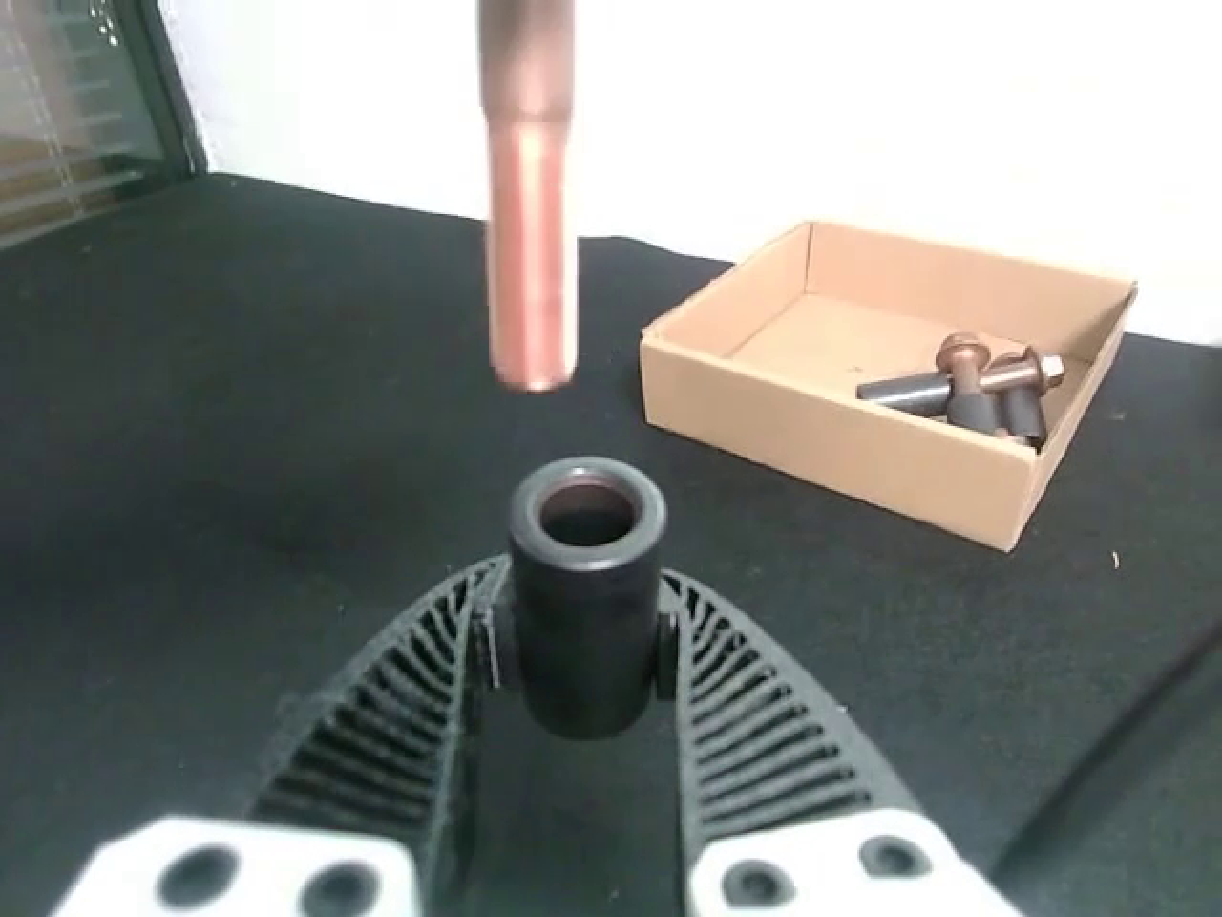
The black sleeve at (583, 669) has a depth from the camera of 11.4 centimetres.
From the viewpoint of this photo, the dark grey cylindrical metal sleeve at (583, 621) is 10.7 centimetres away.
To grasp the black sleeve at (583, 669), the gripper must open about 2.4 centimetres.
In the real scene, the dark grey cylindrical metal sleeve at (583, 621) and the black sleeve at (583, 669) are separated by 1.0 centimetres, point to point.
